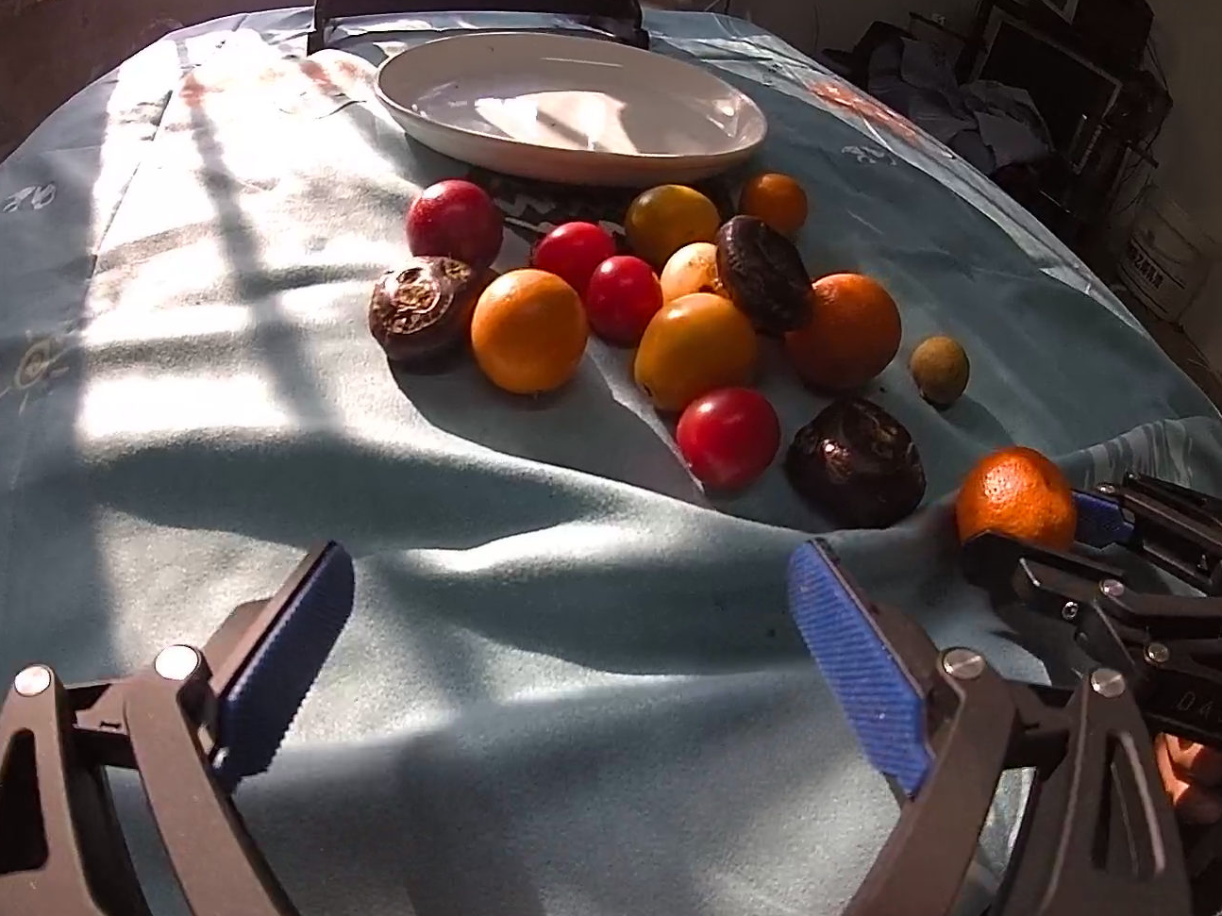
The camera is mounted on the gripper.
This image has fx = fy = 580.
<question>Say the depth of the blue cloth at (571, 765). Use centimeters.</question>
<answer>Roughly 10.5 centimeters from the viewpoint.</answer>
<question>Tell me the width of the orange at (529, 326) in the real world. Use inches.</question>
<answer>I'd say 1.4 inches.</answer>
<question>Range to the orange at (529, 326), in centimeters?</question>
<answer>Somewhere near 17.5 centimeters.</answer>
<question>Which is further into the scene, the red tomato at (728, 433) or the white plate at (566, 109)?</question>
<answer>The white plate, by depth.</answer>
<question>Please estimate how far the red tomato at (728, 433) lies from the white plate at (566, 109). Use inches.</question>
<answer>11.6 inches or so.</answer>
